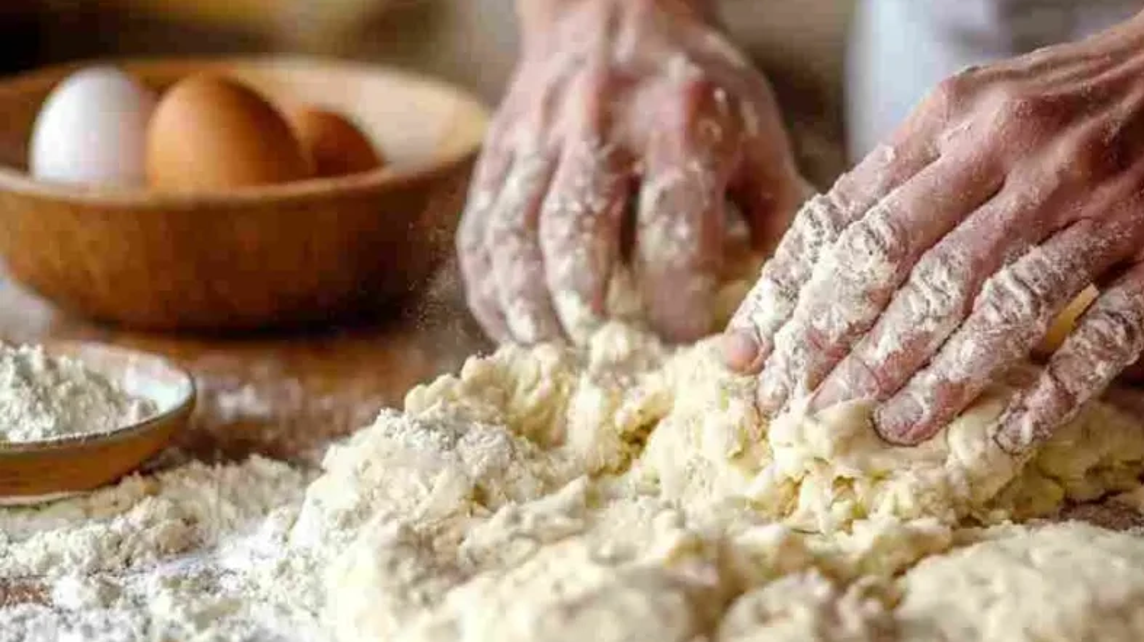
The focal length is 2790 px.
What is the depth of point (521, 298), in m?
0.880
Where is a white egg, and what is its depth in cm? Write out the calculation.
Location: (93, 129)
Edge pixels: (44, 179), (140, 83)
Apparent size = √((140 - 44)² + (179 - 83)²) = 136 px
Actual size ≈ 4.8 cm
Distance = focal length · actual size / apparent size = 2790 · 4.8 / 136 = 98.5 cm
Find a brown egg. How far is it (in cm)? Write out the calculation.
Location: (220, 140)
Edge pixels: (146, 131), (304, 153)
Apparent size = √((304 - 146)² + (153 - 131)²) = 160 px
Actual size ≈ 5.4 cm
Distance = focal length · actual size / apparent size = 2790 · 5.4 / 160 = 94.2 cm
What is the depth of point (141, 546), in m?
0.774
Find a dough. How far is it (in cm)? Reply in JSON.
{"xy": [733, 546], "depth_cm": 71.1}
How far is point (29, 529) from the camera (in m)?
0.789
